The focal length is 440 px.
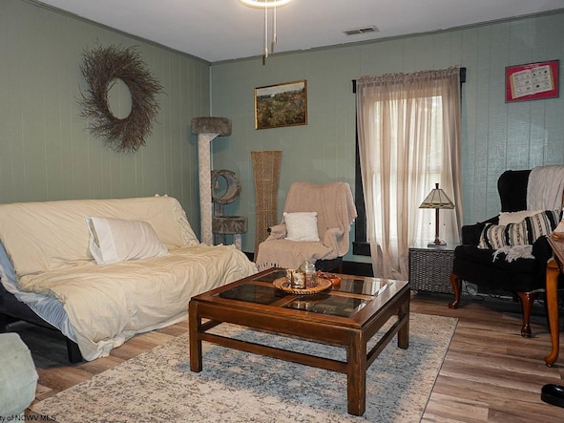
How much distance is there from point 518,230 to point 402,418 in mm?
1991

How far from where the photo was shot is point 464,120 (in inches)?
163

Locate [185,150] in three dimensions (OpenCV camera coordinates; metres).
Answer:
(-1.10, -0.70, 5.01)

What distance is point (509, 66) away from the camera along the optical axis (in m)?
3.95

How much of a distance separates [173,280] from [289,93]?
8.84ft

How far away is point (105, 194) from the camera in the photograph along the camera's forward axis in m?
4.03

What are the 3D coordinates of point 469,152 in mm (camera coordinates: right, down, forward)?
(1749, -553, 4143)

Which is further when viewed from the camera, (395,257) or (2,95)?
(395,257)

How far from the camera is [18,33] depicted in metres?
3.27

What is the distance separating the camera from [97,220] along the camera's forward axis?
3.33 meters

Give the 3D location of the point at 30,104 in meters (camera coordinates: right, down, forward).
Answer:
(-1.95, -0.83, 3.38)

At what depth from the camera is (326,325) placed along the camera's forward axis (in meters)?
1.99

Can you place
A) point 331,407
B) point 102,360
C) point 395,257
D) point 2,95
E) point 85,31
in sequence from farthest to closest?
point 395,257, point 85,31, point 2,95, point 102,360, point 331,407

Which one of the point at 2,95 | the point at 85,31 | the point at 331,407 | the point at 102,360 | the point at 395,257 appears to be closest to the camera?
the point at 331,407

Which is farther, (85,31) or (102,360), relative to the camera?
(85,31)

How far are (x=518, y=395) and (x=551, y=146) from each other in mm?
2518

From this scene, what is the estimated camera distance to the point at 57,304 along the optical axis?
2.55 m

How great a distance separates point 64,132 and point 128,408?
251 cm

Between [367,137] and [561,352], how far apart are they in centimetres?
256

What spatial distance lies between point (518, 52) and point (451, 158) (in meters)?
1.05

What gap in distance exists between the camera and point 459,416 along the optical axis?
1.96m

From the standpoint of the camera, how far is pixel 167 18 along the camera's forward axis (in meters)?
3.80

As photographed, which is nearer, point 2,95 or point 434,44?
point 2,95
